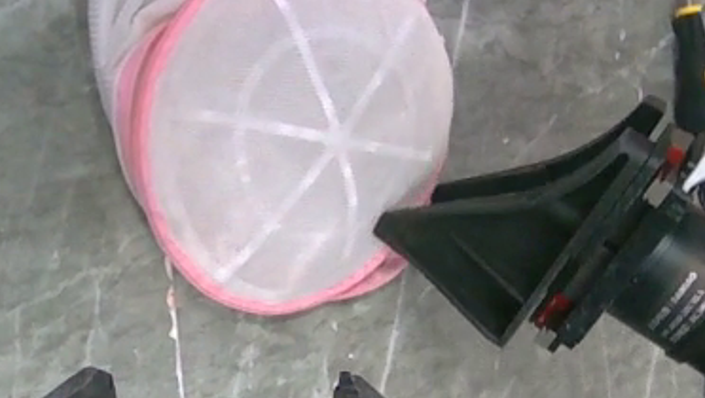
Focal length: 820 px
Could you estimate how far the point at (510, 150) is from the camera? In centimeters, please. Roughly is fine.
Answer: Maybe 48 cm.
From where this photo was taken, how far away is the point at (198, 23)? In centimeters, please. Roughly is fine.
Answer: About 32 cm.
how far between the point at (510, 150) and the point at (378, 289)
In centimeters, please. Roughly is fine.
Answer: roughly 12 cm
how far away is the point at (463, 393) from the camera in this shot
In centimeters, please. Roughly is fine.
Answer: The point at (463, 393) sits about 44 cm away.
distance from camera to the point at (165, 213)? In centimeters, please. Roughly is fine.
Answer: Looks like 31 cm.
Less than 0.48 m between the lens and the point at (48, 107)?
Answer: Yes.
